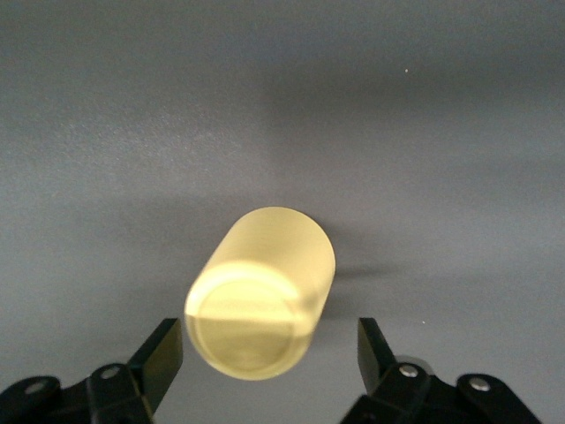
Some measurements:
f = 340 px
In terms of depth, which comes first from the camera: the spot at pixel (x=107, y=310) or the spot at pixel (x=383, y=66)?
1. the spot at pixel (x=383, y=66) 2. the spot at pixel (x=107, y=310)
1
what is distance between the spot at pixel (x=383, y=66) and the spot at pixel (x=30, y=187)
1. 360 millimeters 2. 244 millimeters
2
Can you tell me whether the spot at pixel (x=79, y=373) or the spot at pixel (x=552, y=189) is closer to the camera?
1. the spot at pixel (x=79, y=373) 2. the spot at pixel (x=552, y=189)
2
